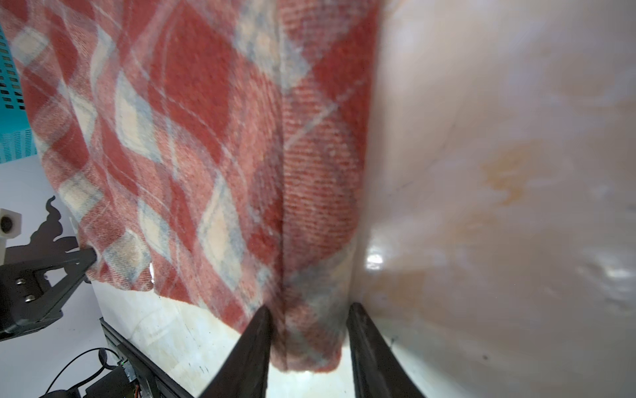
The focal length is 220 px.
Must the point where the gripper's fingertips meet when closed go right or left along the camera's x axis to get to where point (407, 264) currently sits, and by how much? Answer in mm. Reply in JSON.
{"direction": "right", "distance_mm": 35}

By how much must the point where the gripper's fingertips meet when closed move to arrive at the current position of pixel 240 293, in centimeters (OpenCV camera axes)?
(-3.7, -0.2, 2.0)

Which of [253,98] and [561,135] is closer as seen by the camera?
[561,135]

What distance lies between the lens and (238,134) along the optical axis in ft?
0.296

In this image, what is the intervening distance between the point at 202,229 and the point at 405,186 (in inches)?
4.29

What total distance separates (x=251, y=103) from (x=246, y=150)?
1.7 centimetres

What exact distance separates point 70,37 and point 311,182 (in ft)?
0.794

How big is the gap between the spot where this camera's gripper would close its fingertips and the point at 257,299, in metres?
0.028

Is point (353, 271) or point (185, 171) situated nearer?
point (353, 271)

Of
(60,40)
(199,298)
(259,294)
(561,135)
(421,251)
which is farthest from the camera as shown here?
(60,40)

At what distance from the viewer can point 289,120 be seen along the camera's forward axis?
2.97 inches

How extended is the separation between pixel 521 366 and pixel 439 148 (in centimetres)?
6.8

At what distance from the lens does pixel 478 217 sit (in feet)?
0.219

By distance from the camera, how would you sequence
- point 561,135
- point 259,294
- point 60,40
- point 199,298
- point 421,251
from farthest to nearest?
point 60,40
point 199,298
point 259,294
point 421,251
point 561,135

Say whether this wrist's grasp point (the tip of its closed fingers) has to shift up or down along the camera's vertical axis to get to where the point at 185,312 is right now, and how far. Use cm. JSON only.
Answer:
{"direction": "down", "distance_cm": 6.2}

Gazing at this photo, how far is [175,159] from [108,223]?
0.655 feet

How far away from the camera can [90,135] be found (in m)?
0.213

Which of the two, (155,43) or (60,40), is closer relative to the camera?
(155,43)

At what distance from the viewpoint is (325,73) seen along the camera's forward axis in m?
0.069

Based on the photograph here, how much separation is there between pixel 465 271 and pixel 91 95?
0.895 feet

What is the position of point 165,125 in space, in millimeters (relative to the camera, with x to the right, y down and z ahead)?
(-78, -34, 119)

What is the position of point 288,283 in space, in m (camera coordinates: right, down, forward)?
(-0.009, 0.033, 0.088)

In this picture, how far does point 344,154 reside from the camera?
0.250 feet

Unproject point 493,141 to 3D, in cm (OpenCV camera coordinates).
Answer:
(5.0, -1.3, 6.1)

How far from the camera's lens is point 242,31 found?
3.01 inches

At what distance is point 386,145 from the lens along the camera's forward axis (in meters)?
0.078

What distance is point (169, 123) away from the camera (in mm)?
116
